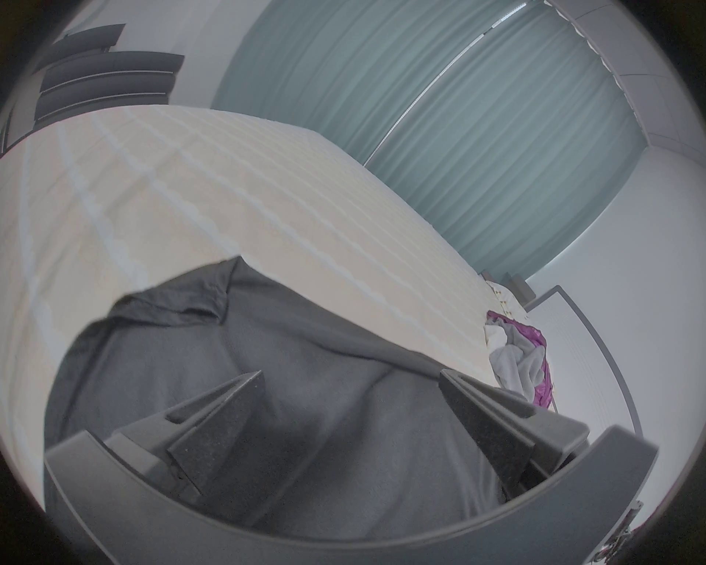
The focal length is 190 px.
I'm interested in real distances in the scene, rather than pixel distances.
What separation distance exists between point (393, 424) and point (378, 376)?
4.5 cm

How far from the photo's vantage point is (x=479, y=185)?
3.720 ft

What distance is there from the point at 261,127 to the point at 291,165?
26.8 cm

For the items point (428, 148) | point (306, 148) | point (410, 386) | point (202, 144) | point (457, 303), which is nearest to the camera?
point (410, 386)

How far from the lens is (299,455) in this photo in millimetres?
88

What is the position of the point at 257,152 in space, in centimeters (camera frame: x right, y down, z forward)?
(-18.5, -25.6, 31.0)

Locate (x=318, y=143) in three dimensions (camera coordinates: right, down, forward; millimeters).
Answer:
(-142, -598, 708)

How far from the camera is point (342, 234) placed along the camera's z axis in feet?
0.966

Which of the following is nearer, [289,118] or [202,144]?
[202,144]

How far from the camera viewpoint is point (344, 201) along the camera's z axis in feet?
1.289

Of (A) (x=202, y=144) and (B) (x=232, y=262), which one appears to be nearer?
(B) (x=232, y=262)

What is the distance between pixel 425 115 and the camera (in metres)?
0.972

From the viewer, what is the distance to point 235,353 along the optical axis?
10.5 centimetres

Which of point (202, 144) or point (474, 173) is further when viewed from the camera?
point (474, 173)

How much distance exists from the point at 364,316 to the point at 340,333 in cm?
4.9

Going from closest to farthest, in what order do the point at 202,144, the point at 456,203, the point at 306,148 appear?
1. the point at 202,144
2. the point at 306,148
3. the point at 456,203

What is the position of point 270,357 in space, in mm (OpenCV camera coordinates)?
(-55, 51, 118)

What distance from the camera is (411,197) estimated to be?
4.292 ft

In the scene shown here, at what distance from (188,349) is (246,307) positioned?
49mm

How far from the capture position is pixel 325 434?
105 millimetres

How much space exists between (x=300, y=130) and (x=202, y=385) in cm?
99.3

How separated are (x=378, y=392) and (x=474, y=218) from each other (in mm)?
1562

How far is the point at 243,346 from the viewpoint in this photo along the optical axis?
110mm
